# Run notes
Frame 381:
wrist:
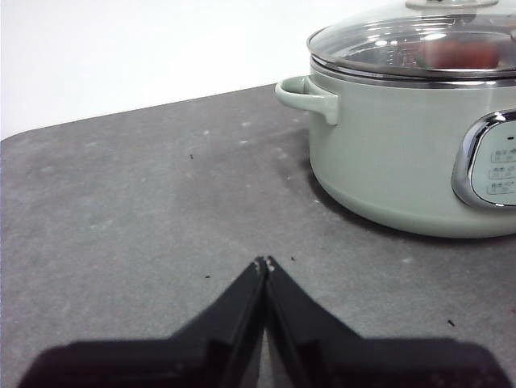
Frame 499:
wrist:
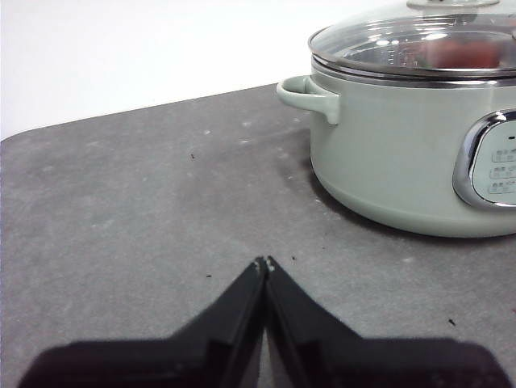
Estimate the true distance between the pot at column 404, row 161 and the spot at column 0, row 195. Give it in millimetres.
It comes to 491 mm.
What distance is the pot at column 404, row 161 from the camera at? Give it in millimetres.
It's about 264 mm away.
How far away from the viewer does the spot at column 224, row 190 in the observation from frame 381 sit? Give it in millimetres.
Close to 420 mm.
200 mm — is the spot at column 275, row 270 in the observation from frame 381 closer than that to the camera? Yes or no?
Yes
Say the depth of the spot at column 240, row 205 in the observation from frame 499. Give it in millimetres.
That's 390 mm.
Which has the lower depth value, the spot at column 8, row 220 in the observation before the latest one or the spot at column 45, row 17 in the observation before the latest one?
The spot at column 8, row 220 in the observation before the latest one is nearer the lens.
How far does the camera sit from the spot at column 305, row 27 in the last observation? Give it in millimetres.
Around 746 mm.
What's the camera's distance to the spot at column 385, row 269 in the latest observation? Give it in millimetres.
It's about 288 mm away.
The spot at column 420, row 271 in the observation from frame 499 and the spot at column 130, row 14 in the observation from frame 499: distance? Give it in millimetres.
My estimate is 635 mm.
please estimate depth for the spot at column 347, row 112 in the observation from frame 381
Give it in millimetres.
It's 280 mm away.
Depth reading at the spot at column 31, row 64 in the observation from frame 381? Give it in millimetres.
It's roughly 643 mm from the lens.
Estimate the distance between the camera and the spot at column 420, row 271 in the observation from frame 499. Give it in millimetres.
I'd say 281 mm.
